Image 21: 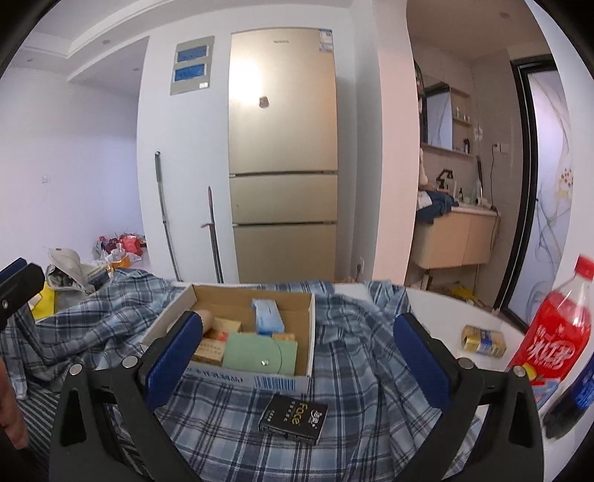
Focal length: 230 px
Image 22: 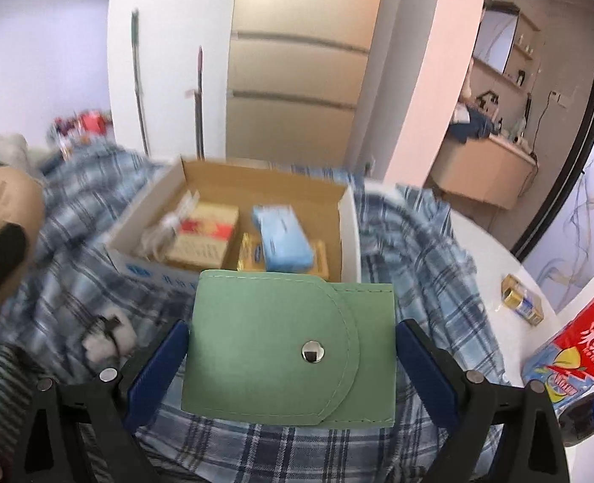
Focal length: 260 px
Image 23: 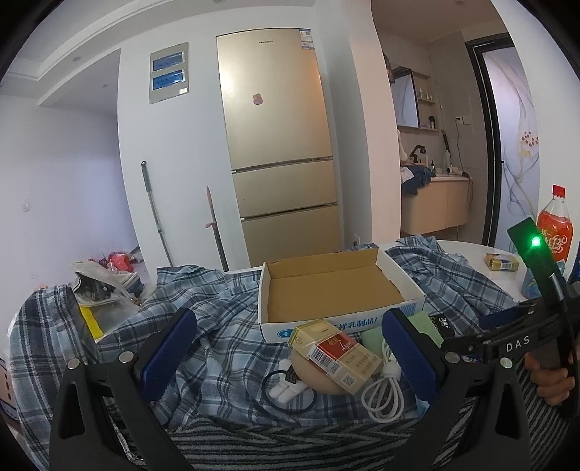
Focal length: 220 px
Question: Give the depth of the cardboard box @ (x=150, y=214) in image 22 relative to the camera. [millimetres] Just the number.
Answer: 276

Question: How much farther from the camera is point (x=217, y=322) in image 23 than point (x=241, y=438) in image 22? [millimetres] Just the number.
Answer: 175

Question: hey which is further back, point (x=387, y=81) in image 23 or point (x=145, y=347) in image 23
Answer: point (x=387, y=81) in image 23

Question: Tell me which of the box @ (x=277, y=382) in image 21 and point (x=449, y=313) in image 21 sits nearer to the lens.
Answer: box @ (x=277, y=382) in image 21

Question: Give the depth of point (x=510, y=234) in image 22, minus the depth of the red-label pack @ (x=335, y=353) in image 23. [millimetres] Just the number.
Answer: 1299

